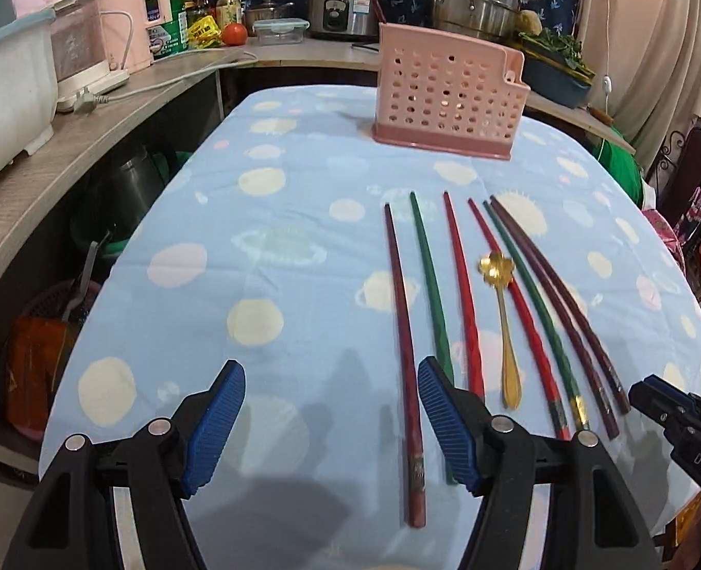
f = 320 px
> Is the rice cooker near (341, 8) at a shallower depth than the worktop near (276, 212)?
no
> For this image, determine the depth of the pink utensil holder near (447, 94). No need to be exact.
296 millimetres
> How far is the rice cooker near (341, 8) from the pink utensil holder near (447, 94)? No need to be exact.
635 millimetres
